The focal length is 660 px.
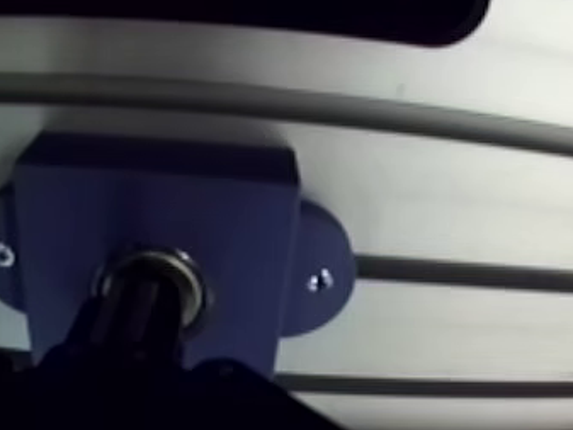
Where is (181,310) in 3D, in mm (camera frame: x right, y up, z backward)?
(-28, -25, -169)

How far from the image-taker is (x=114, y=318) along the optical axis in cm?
14.9

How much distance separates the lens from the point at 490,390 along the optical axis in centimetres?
23.7

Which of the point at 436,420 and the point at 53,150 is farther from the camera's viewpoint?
the point at 436,420

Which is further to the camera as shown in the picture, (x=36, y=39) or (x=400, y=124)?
(x=400, y=124)

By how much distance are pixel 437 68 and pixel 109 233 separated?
10.1cm

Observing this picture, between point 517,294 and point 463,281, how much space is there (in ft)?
0.07

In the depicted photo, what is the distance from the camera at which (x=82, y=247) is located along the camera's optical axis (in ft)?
0.56

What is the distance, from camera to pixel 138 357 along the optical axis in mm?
129

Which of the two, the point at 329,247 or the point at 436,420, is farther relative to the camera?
the point at 436,420

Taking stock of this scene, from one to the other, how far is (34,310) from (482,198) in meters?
0.14

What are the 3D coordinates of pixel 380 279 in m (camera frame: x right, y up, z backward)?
(0.030, -0.021, -0.209)

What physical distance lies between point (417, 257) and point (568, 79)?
0.249ft

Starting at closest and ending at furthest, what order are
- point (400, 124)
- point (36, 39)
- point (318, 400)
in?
point (36, 39), point (400, 124), point (318, 400)

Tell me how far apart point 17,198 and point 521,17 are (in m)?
0.15

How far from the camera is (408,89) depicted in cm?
18.0

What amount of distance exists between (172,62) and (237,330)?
78 millimetres

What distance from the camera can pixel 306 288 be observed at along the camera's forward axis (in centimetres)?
19.6

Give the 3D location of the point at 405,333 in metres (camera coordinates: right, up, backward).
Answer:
(0.041, -0.041, -0.219)

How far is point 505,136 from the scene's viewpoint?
193 millimetres

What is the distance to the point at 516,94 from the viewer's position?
0.18m

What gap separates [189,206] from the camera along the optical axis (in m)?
0.17

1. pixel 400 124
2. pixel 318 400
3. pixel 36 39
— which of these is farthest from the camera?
pixel 318 400
